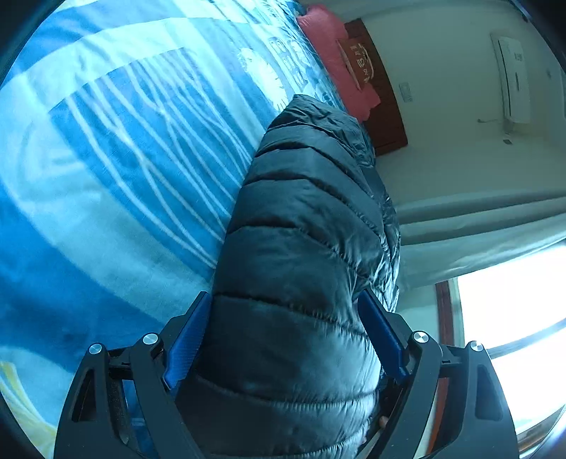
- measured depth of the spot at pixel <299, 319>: 0.098 m
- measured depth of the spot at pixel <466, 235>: 0.732 m
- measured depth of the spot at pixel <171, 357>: 0.063 m
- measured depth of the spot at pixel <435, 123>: 1.324 m
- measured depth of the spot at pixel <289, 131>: 0.186 m
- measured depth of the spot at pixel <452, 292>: 0.788 m
